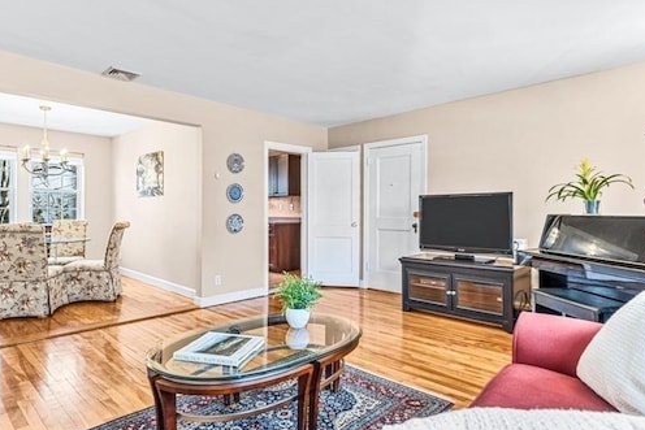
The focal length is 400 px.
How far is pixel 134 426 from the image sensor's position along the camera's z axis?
2.04 m

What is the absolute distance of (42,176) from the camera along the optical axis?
6.22 metres

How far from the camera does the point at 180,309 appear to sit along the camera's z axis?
443cm

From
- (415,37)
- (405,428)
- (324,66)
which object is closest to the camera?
(405,428)

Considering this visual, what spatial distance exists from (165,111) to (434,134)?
309 cm

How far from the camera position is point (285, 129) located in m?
5.53

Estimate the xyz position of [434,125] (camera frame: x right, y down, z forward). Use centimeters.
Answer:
(136, -109, 493)

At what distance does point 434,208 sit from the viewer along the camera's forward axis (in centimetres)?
446

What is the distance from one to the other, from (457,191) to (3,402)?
14.5ft

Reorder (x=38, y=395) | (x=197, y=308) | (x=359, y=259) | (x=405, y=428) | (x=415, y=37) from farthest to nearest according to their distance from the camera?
(x=359, y=259) > (x=197, y=308) > (x=415, y=37) > (x=38, y=395) > (x=405, y=428)

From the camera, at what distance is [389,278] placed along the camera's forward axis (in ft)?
17.8

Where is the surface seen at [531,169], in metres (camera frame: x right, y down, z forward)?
(2.11, -0.46, 4.17)

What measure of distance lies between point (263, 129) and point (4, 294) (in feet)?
11.0

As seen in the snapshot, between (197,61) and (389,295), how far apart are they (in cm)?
358

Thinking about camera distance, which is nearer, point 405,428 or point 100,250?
point 405,428

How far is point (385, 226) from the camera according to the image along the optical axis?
5454 mm

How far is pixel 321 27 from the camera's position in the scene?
278 centimetres

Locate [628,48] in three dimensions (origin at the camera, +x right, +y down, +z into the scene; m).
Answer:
(2.39, -1.30, 3.23)

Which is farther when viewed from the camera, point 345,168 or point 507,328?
point 345,168

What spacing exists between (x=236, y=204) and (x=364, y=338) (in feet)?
7.67

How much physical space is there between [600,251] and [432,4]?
2.12m

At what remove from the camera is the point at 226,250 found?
4.84 m
